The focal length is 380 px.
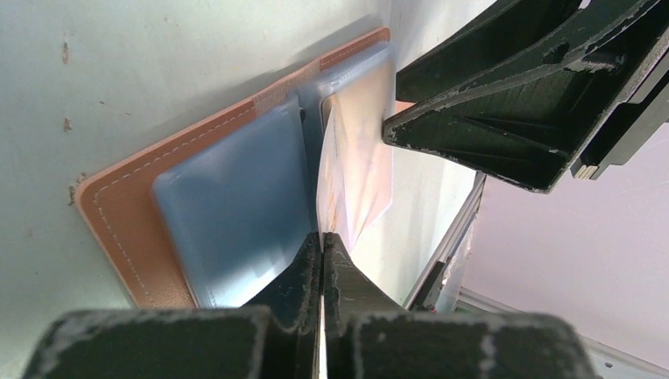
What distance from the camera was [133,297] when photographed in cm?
10.6

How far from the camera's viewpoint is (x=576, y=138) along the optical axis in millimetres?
154

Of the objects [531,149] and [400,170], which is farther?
[400,170]

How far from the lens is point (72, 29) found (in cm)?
7.7

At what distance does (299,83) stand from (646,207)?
585 millimetres

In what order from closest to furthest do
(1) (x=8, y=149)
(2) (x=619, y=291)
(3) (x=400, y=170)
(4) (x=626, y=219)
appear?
(1) (x=8, y=149)
(3) (x=400, y=170)
(4) (x=626, y=219)
(2) (x=619, y=291)

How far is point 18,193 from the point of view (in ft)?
0.250

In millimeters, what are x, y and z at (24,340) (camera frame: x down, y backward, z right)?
(35, -85, -72)

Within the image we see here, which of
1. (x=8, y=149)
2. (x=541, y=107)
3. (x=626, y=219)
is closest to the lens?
(x=8, y=149)

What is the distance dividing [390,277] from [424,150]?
6.77 inches

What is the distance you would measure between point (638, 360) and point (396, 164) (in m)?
0.681

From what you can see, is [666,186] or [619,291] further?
[619,291]

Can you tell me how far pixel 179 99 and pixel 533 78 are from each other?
12.5 centimetres

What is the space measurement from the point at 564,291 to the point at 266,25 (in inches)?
28.30

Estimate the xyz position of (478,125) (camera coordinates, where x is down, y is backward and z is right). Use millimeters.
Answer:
(-28, -169, 64)

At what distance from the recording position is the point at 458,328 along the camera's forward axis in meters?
0.032

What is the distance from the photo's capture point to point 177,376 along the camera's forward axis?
2.9 cm

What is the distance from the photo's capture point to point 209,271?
115 millimetres

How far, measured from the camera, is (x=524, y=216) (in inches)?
24.78

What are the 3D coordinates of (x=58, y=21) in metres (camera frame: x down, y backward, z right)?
(-0.034, -0.074, -0.056)

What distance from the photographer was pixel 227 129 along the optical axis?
0.117m

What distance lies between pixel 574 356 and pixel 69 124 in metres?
0.097

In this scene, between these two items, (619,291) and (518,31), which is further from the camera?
(619,291)
